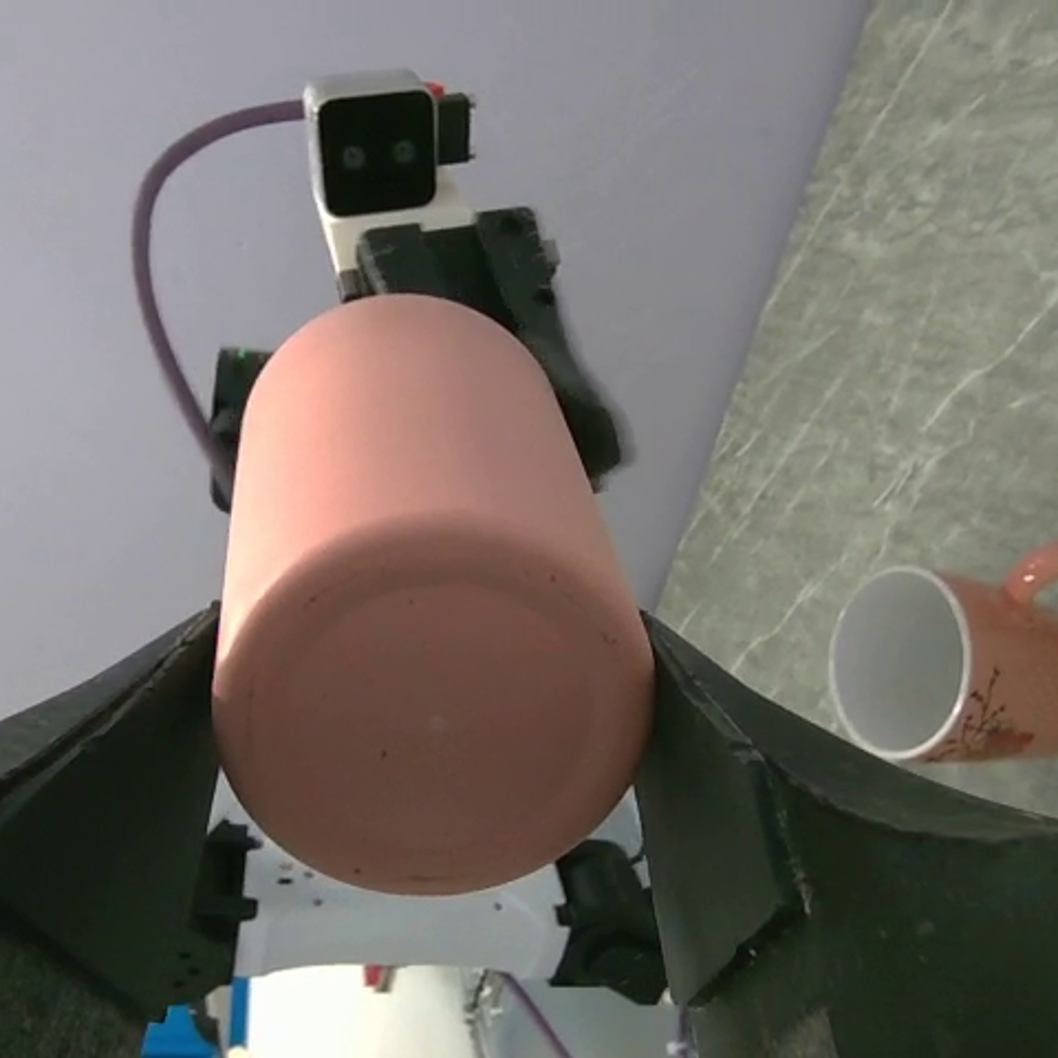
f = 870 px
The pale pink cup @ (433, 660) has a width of 0.055 meters.
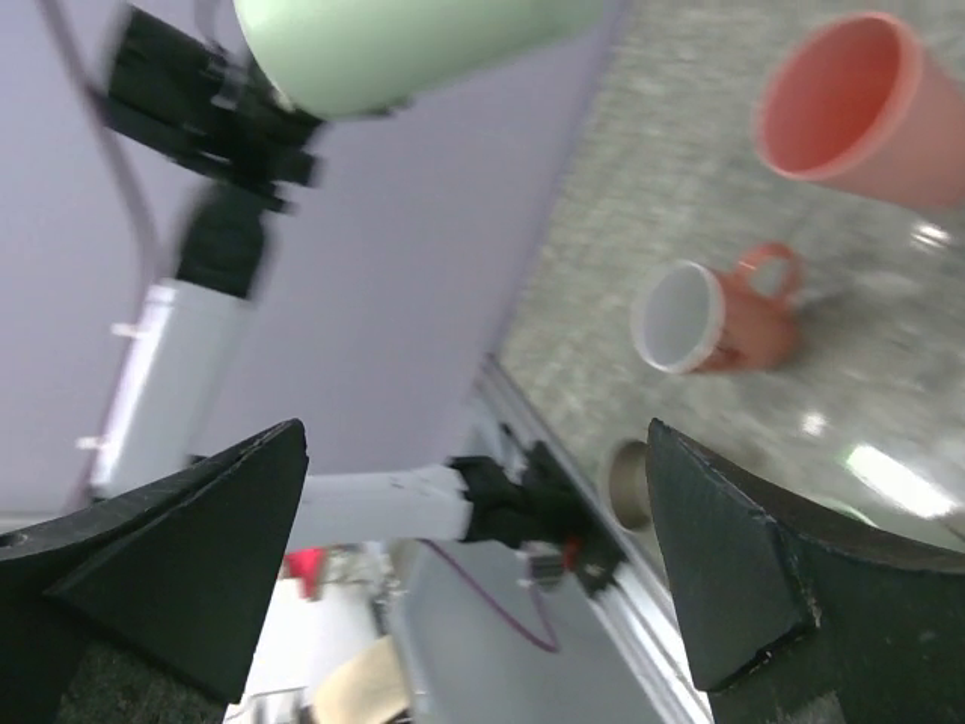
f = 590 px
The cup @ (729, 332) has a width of 0.073 meters.
